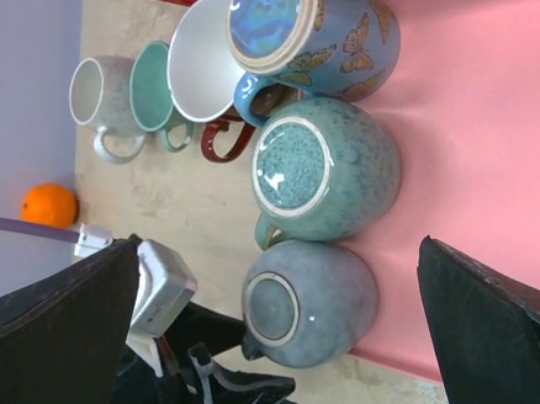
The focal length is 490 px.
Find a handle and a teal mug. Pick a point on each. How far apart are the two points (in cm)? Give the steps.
Handle: at (114, 159), depth ≈ 54.8 cm
Teal mug: at (154, 111), depth ≈ 53.7 cm
Offset across the image ≈ 7.2 cm
Depth offset = 54.8 - 53.7 = 1.1 cm
Distance = √(offset across the image² + depth offset²) = √(7.2² + 1.1²) = 7.3 cm
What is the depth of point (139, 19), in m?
0.64
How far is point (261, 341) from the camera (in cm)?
35.4
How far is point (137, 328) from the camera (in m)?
0.27
